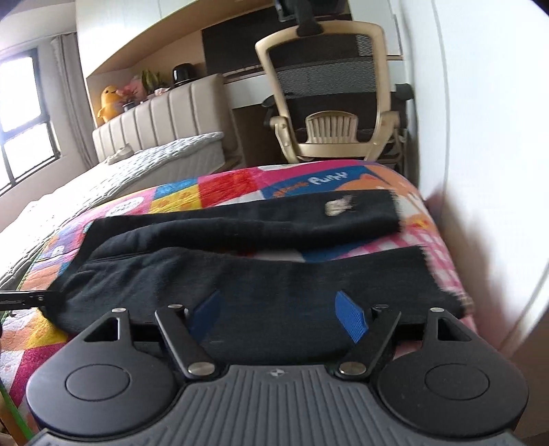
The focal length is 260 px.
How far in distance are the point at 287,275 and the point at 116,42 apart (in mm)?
2089

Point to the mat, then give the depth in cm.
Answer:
[240, 185], 40.6 cm

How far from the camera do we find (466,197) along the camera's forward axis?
307 mm

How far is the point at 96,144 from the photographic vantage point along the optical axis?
1.70 metres

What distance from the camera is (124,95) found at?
5.041 feet

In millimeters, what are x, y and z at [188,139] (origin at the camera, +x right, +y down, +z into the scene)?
(-482, -512, 1257)

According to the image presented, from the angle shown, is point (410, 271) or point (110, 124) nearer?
point (410, 271)

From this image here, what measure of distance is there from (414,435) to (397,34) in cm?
127.6

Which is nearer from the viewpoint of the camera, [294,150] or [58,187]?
[294,150]

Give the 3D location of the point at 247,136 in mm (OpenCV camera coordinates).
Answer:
(-174, -570, 1415)

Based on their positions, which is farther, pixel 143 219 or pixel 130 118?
pixel 130 118

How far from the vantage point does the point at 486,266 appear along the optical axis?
0.728 feet

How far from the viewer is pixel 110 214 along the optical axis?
42.7 centimetres

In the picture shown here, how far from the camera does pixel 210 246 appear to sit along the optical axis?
287mm

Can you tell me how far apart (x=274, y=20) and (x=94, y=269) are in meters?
1.64

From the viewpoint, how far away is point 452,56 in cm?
25.7

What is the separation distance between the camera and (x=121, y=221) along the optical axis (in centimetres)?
36.2

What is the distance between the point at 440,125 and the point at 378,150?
364mm

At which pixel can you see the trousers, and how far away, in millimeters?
(275, 274), 234 millimeters

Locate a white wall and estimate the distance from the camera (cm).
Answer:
[480, 137], 22.6 cm
